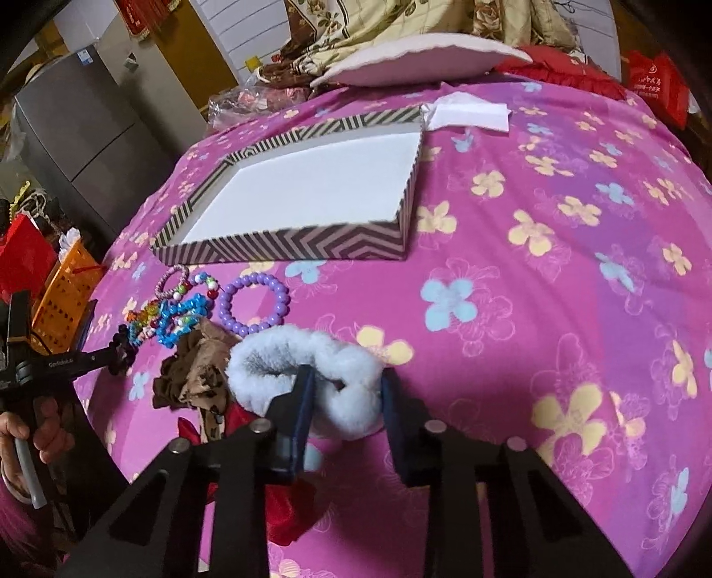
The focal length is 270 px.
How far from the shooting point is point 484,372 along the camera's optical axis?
12.8 centimetres

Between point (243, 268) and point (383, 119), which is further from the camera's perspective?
point (383, 119)

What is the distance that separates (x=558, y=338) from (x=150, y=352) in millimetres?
353

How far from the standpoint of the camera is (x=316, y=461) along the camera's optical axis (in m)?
0.132

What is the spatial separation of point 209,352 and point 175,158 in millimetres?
1900

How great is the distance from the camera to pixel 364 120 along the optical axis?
0.979 ft

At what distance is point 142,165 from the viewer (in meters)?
1.027

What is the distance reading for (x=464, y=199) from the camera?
0.650ft

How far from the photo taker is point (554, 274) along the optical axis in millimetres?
136

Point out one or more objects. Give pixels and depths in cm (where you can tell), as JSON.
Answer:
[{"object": "pink flowered cloth", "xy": [533, 267], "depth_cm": 14.5}, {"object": "purple bead bracelet", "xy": [256, 305]}, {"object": "chevron-striped cardboard tray", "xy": [289, 247], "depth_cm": 20.8}]

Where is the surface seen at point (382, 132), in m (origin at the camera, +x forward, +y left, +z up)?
(0.307, -0.051, 0.227)

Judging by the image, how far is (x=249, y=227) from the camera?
28.6cm

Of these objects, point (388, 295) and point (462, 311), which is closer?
point (462, 311)

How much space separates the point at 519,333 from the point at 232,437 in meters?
0.147

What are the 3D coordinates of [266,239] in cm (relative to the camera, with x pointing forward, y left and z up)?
(20.8, 6.2, 5.1)

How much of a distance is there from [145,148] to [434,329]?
5.475 ft

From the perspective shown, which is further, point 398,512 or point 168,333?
point 168,333

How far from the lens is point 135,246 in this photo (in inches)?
16.87
